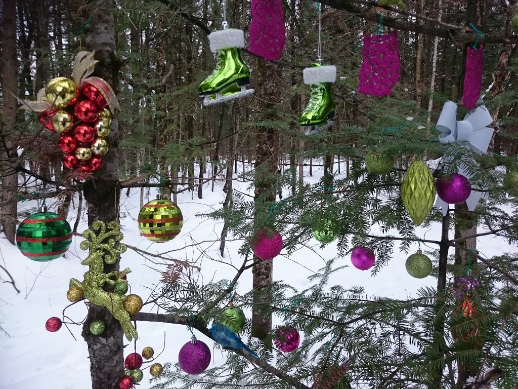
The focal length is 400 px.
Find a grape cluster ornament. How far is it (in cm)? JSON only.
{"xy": [78, 114], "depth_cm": 98.5}
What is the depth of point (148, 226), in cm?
118.0
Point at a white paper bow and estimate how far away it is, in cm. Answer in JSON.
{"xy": [468, 134], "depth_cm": 87.1}
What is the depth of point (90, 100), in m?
1.00
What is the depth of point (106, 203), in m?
1.15
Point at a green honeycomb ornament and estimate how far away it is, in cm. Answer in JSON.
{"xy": [418, 192], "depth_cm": 80.5}
